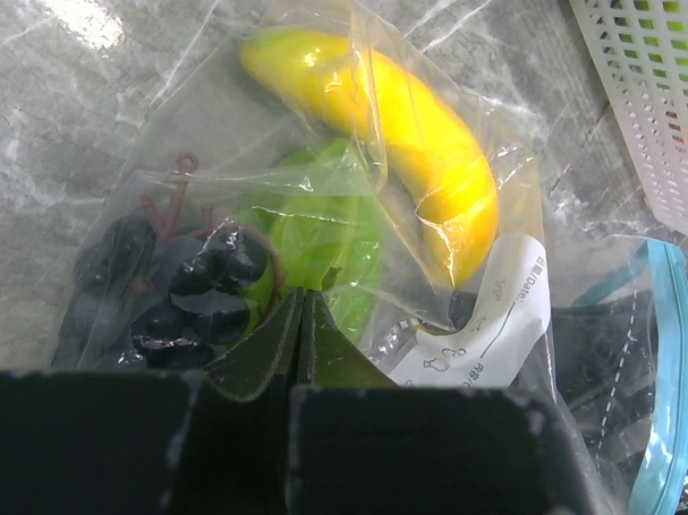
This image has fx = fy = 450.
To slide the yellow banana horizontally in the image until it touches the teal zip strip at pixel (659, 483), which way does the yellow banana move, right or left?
right
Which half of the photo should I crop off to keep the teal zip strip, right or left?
left
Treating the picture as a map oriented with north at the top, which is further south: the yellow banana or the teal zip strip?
the teal zip strip
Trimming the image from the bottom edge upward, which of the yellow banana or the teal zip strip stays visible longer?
the yellow banana
